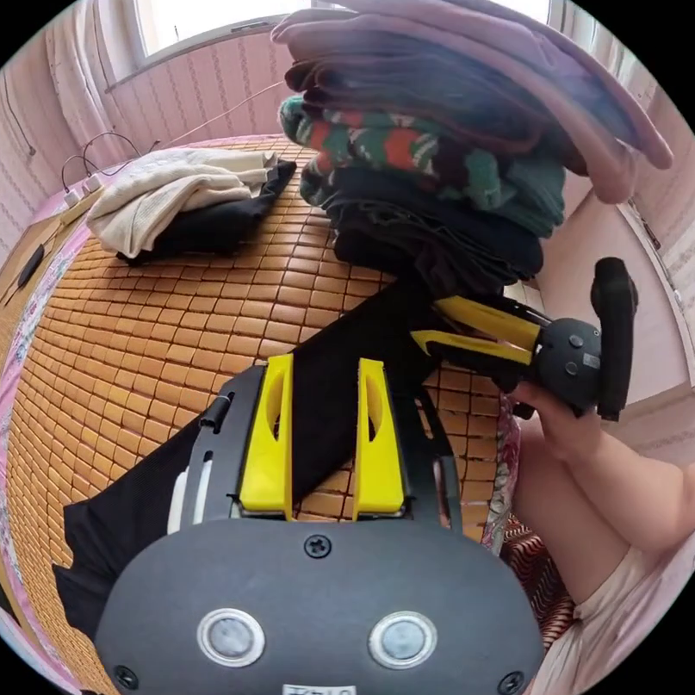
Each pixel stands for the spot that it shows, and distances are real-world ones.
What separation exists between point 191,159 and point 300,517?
594 millimetres

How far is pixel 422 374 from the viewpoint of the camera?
27.0 centimetres

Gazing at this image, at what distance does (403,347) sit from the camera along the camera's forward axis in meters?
0.28

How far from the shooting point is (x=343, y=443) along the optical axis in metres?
0.23

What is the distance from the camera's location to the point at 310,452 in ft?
0.75

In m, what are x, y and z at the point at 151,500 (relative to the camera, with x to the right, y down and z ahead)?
(-0.216, 0.171, 0.179)

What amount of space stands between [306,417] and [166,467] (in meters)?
0.17

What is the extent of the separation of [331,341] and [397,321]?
83 mm

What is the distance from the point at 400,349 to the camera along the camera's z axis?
27.5 cm

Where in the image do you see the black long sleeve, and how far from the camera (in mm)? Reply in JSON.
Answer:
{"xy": [134, 503], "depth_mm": 172}

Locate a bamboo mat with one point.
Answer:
(170, 321)

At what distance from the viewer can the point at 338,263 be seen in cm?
32.8

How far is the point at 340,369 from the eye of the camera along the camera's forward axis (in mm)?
260

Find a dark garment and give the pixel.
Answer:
[208, 227]

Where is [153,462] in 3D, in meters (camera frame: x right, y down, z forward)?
(-0.216, 0.128, 0.198)

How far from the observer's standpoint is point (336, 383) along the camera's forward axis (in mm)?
254
